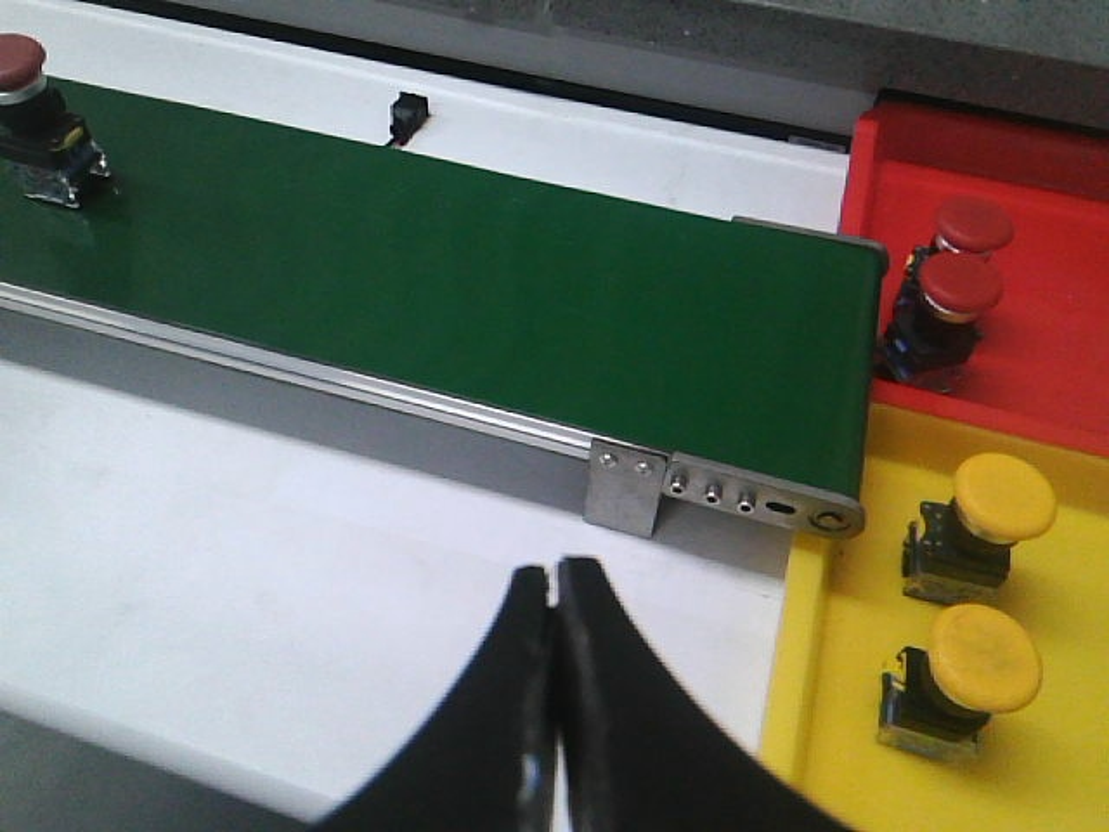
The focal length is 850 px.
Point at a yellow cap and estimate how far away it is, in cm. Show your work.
Location: (983, 659)
Opposite edges: (929, 658), (1038, 658)
Apparent size = 1038 − 929 = 109 px
Physical size ≈ 3.6 cm
Depth = focal length × physical size / apparent size = 850 × 3.6 / 109 = 28.1 cm
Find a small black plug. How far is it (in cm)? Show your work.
Location: (409, 113)
Opposite edges: (408, 140), (410, 93)
Apparent size = √((410 − 408)² + (140 − 93)²) = 47 px
Physical size ≈ 3.4 cm
Depth = focal length × physical size / apparent size = 850 × 3.4 / 47 = 61.5 cm
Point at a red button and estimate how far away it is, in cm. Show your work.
Location: (972, 224)
Opposite edges: (936, 224), (1011, 224)
Apparent size = 1011 − 936 = 75 px
Physical size ≈ 3.5 cm
Depth = focal length × physical size / apparent size = 850 × 3.5 / 75 = 39.7 cm
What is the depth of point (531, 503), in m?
0.416
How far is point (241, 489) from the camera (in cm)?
42.0
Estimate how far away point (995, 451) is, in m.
0.409
